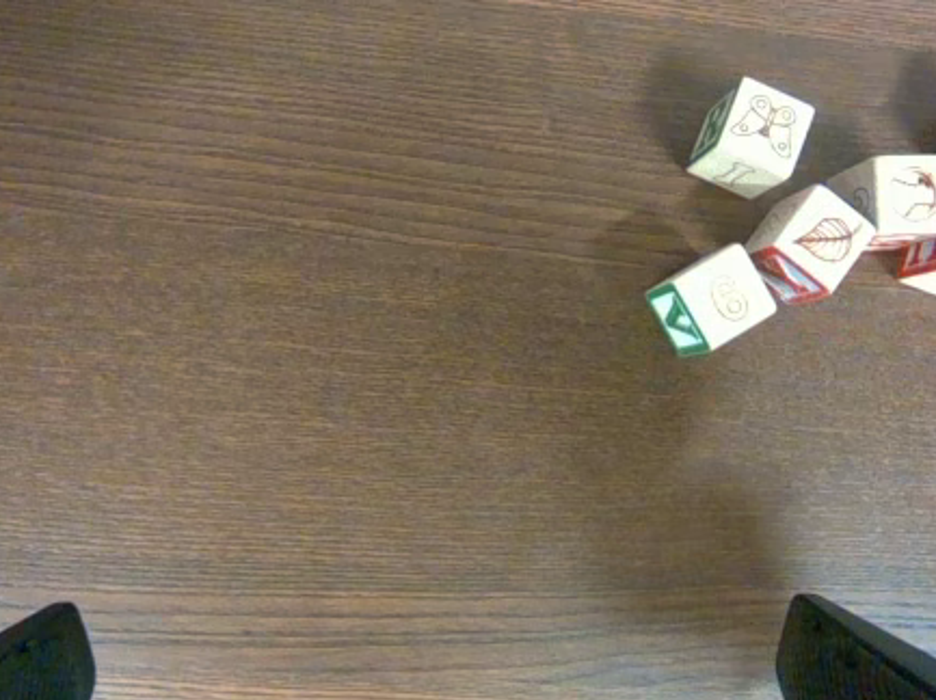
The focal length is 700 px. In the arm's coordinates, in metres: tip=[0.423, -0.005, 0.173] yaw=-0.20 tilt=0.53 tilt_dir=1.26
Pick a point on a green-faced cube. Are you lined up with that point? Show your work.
Green-faced cube: pixel (710, 301)
Going straight down, the gripper lands at: (408, 507)
Gap right in the image ≈ 0.109 m
Gap up in the image ≈ 0.077 m
Image right, in the arm's axes = (cos(yaw), sin(yaw)) = (cos(-0.20), sin(-0.20)) = (0.980, -0.199)
Image up, in the arm's axes = (-sin(yaw), cos(yaw)) = (0.199, 0.980)
Move = gap right × image right + gap up × image up = 0.109 × (0.980, -0.199) + 0.077 × (0.199, 0.980) = (0.122, 0.054) m
Goal = tip + move = (0.423, -0.005) + (0.122, 0.054) = (0.545, 0.049) m
Length of the move = √(0.122² + 0.054²) = 0.133 m
Lined up (within 0.02 m)? 0.133 ≥ 0.02, so no
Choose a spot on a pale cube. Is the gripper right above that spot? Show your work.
Pale cube: pixel (753, 132)
Going straight down, the gripper lands at: (408, 507)
Gap right in the image ≈ 0.126 m
Gap up in the image ≈ 0.141 m
Image right, in the arm's axes = (cos(yaw), sin(yaw)) = (cos(-0.20), sin(-0.20)) = (0.980, -0.199)
Image up, in the arm's axes = (-sin(yaw), cos(yaw)) = (0.199, 0.980)
Move = gap right × image right + gap up × image up = 0.126 × (0.980, -0.199) + 0.141 × (0.199, 0.980) = (0.152, 0.113) m
Goal = tip + move = (0.423, -0.005) + (0.152, 0.113) = (0.575, 0.108) m
Length of the move = √(0.152² + 0.113²) = 0.189 m
Lined up (within 0.02 m)? 0.189 ≥ 0.02, so no
